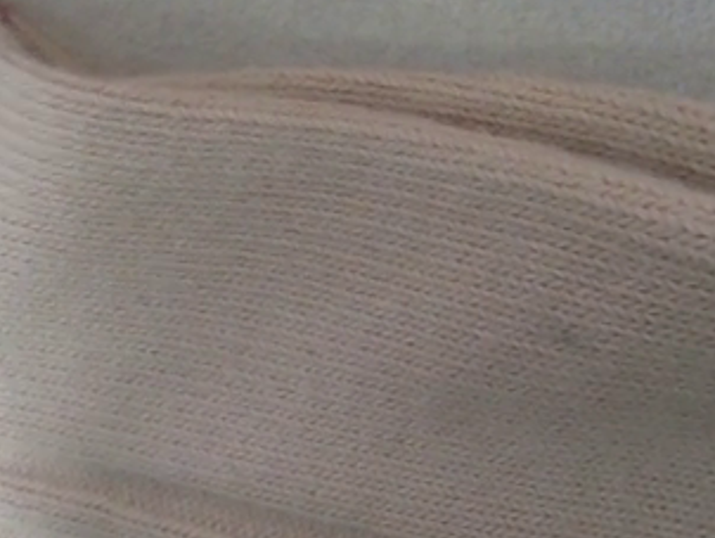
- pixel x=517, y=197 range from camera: 4 inches.
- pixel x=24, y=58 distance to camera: 4 inches.
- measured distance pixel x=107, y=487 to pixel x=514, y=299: 2 inches.
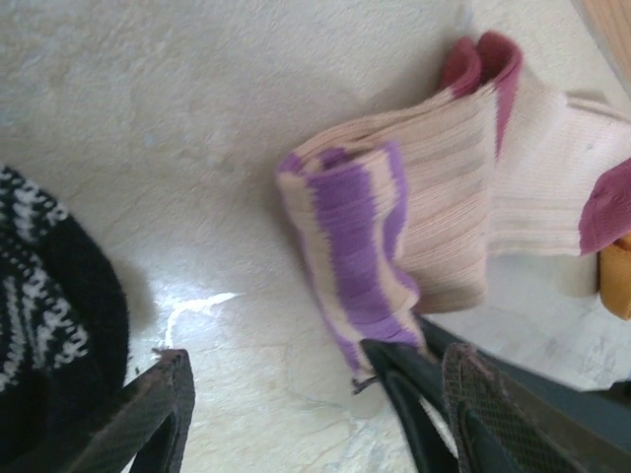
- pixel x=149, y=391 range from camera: 3 inches.
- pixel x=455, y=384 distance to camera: 3 inches.
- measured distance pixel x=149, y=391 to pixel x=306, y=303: 3 inches.
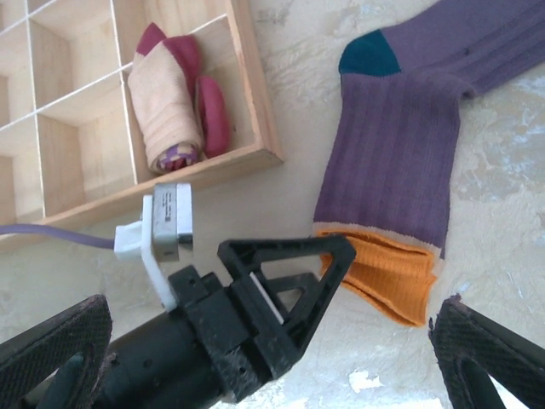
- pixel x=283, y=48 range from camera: 11 inches.
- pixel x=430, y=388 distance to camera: 9 inches.
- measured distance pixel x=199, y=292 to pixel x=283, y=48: 9 inches.
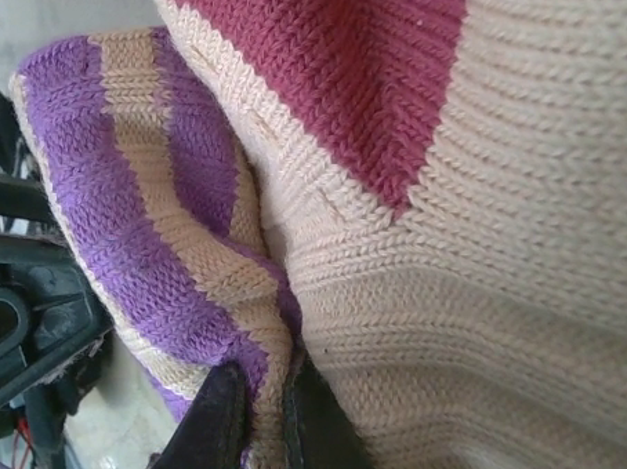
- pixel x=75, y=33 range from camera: 7 inches.
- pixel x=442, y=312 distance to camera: 3 inches.
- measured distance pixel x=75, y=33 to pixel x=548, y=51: 7 inches.
